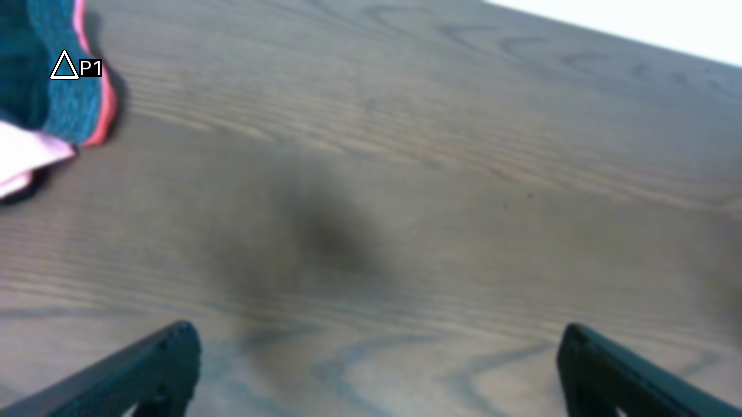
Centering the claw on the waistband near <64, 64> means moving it 25 centimetres left and 4 centimetres up.
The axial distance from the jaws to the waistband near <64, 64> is 25 centimetres.
